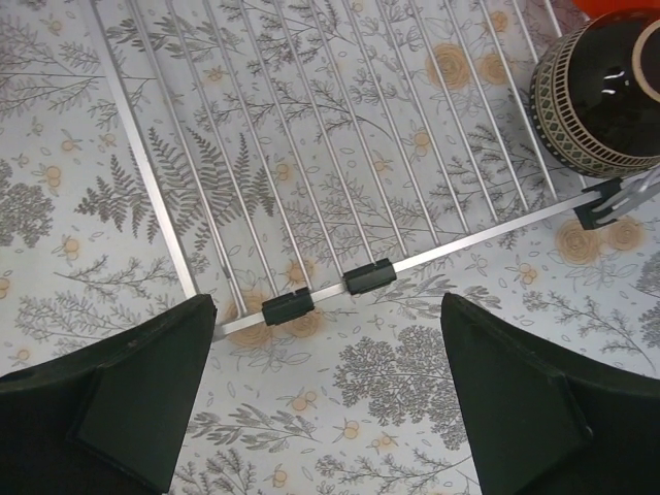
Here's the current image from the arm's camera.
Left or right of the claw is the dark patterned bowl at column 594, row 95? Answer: Right
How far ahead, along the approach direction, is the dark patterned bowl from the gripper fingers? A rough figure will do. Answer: About 0.15 metres
